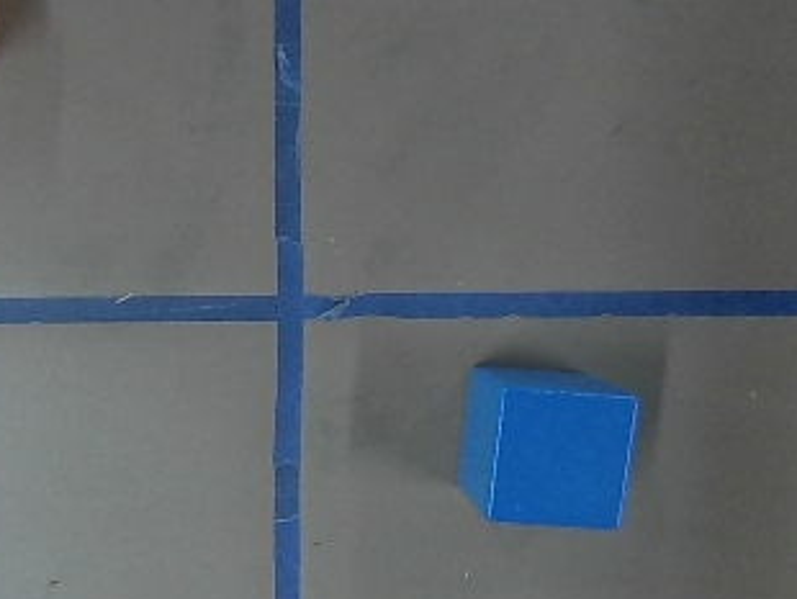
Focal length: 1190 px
| the blue block depth value (mm) | 421 |
| the blue block measured width (mm) | 62 |
